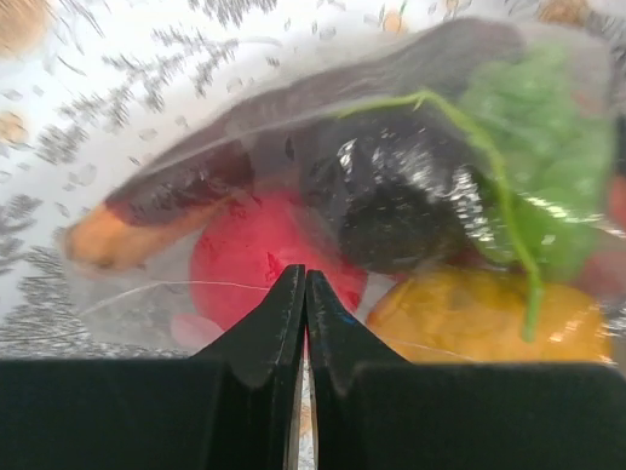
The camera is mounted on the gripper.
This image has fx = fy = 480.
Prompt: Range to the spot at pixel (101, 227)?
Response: 8.5 in

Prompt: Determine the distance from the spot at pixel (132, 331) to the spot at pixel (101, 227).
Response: 2.7 in

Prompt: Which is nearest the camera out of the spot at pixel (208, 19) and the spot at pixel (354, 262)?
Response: the spot at pixel (354, 262)

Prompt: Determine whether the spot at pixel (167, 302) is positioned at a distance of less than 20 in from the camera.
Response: yes

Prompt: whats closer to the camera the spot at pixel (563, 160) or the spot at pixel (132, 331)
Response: the spot at pixel (563, 160)

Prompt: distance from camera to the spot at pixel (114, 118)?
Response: 9.1 in

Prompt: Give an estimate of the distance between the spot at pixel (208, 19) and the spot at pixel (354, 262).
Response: 5.8 in

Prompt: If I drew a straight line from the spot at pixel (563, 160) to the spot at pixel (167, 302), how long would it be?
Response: 7.6 in

